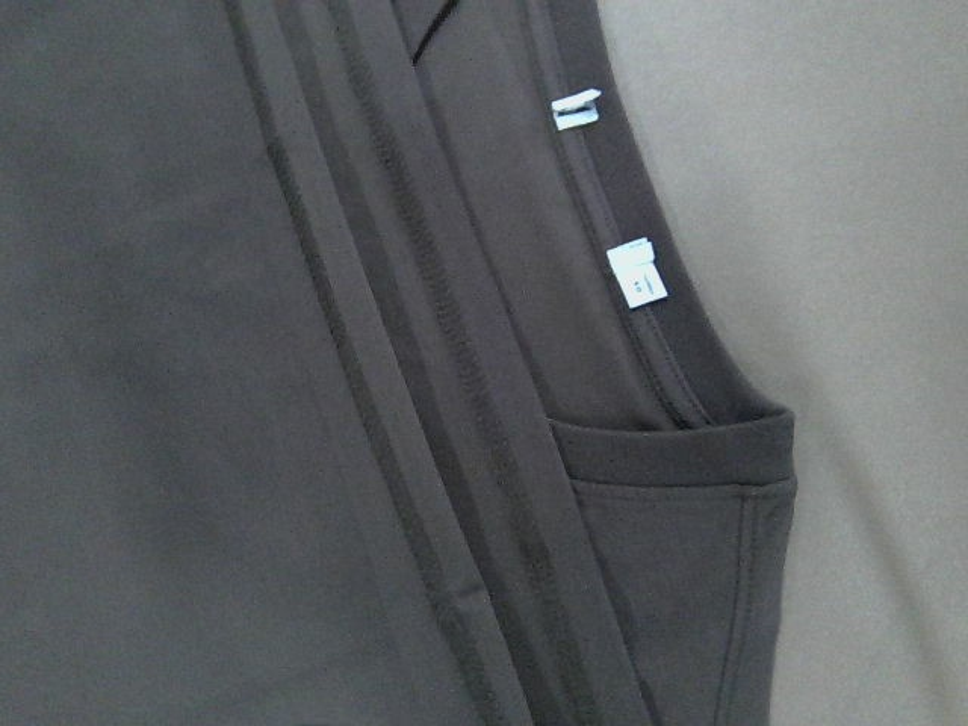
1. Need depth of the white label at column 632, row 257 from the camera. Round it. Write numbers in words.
Eight inches
